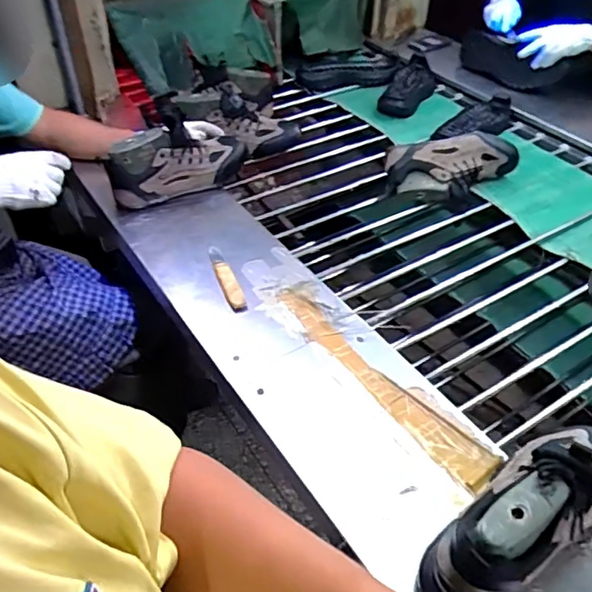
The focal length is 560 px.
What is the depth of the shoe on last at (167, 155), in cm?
113.3
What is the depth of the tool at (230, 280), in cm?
95.3
